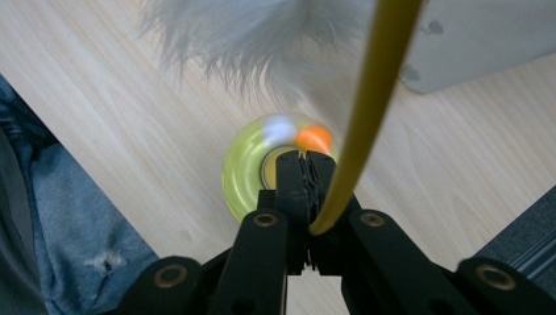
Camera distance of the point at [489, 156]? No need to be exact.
The camera is 11 inches from the point at [489, 156].
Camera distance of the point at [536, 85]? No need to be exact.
The camera is 11 inches from the point at [536, 85].
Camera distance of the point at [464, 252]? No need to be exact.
The camera is 11 inches from the point at [464, 252].
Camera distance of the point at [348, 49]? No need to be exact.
The camera is 10 inches from the point at [348, 49].
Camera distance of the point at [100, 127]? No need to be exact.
The camera is 10 inches from the point at [100, 127].
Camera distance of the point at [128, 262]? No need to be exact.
The camera is 11 inches from the point at [128, 262].
